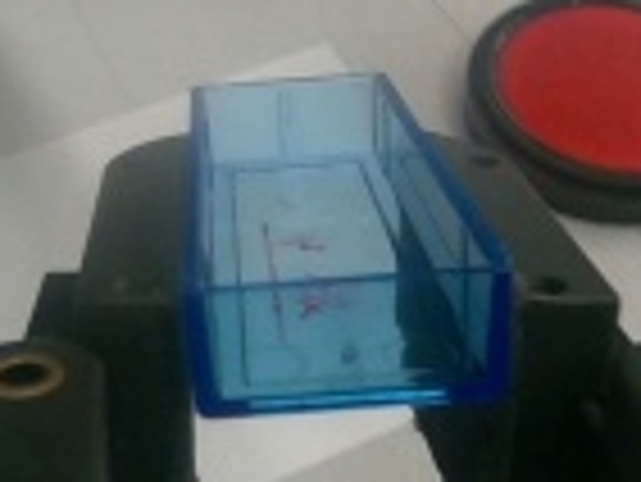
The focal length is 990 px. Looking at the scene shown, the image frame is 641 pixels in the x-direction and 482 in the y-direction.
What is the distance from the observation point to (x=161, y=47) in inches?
10.56

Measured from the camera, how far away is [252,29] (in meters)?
0.273

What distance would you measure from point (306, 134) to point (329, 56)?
0.491ft

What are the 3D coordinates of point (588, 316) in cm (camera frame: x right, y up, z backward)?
(1.9, -0.5, -7.6)

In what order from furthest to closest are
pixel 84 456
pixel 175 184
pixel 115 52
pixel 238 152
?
pixel 115 52 → pixel 238 152 → pixel 175 184 → pixel 84 456

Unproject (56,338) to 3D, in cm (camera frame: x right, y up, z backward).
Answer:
(-2.0, -0.7, -7.5)

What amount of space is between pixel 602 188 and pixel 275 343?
169mm

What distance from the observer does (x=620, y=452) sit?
73mm

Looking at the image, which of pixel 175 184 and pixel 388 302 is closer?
pixel 388 302

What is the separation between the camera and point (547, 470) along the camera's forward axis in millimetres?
80

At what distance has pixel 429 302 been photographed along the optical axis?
7.6 cm

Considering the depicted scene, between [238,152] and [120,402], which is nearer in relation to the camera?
[120,402]

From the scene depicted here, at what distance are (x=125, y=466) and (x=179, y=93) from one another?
19.2 centimetres

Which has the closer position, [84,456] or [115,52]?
[84,456]

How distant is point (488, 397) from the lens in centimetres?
7.7

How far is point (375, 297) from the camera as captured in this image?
0.076 meters

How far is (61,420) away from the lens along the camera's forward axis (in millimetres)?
66

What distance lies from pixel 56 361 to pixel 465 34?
0.219m

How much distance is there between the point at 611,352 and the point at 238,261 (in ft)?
0.101

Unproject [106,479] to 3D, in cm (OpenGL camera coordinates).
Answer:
(-1.3, -1.5, -6.2)

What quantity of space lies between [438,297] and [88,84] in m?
0.203

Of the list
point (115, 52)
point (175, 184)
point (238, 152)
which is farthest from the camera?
point (115, 52)

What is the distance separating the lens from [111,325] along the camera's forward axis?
0.075 metres
